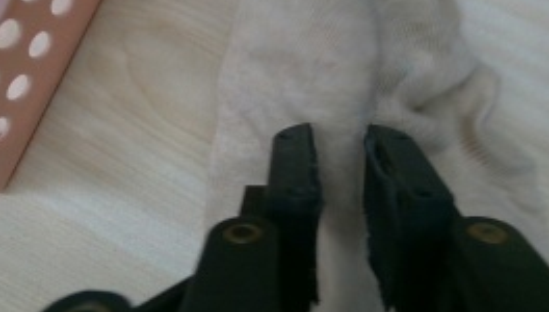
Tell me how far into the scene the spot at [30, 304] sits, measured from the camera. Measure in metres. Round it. 0.18 m
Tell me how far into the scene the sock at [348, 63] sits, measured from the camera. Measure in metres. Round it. 0.12 m
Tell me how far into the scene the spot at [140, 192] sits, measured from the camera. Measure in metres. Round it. 0.17 m
